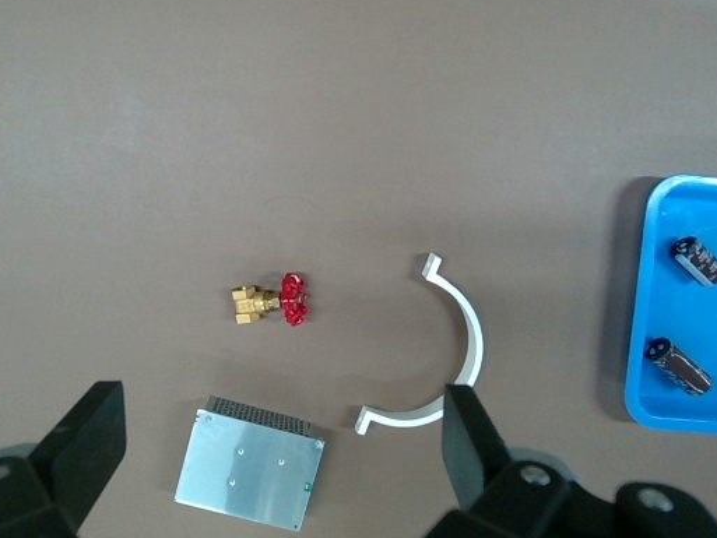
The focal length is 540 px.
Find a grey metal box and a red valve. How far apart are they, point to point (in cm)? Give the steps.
Grey metal box: at (252, 457), depth ≈ 53.1 cm
Red valve: at (292, 296), depth ≈ 52.1 cm
Offset in the image plane ≈ 16.6 cm
Depth offset = 53.1 - 52.1 = 1.0 cm
Distance = √(offset in the image plane² + depth offset²) = √(16.6² + 1.0²) = 16.6 cm
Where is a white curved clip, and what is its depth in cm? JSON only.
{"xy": [429, 412], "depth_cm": 55.3}
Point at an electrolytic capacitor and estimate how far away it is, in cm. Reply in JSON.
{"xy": [663, 352], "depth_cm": 55.3}
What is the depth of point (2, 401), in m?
0.561
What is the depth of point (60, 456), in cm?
11.5
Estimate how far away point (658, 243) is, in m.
0.571
